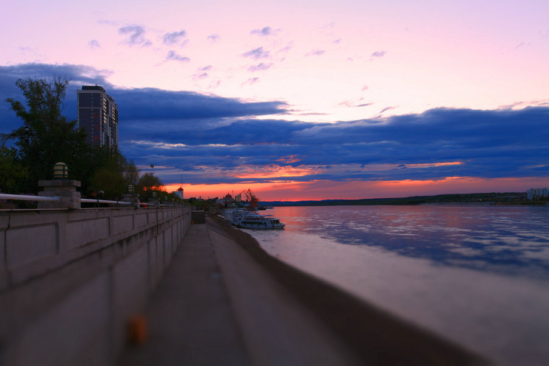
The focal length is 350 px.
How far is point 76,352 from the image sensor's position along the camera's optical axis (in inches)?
140

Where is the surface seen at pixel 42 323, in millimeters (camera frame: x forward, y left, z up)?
(2977, 1962, -1188)

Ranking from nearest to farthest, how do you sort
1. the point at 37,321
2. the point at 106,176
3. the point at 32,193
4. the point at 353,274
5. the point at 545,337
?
1. the point at 37,321
2. the point at 545,337
3. the point at 353,274
4. the point at 32,193
5. the point at 106,176

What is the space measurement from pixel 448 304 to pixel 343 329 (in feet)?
30.5

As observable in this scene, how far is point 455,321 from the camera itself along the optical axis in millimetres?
17219

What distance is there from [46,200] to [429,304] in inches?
765

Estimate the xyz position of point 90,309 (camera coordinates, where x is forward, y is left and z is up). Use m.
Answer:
(3.75, 1.96, -1.35)

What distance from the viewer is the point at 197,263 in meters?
16.5

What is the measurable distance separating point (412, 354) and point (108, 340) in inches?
456

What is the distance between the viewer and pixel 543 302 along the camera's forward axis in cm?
2116

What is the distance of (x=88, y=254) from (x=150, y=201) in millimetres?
25412

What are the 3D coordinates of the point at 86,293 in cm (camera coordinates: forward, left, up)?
(367, 196, -115)

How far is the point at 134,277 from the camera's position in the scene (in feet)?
17.9

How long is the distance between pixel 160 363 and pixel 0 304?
11.4ft

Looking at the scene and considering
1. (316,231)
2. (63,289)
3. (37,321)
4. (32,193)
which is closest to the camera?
(37,321)

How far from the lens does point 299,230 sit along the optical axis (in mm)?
72750

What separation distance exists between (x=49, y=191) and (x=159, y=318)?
5.67m

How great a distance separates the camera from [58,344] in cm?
323

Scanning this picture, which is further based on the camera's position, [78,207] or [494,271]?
[494,271]

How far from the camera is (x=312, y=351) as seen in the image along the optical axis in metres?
10.7

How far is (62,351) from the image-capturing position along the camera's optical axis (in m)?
3.30

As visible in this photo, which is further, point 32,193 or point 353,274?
point 32,193

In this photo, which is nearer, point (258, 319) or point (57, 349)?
point (57, 349)
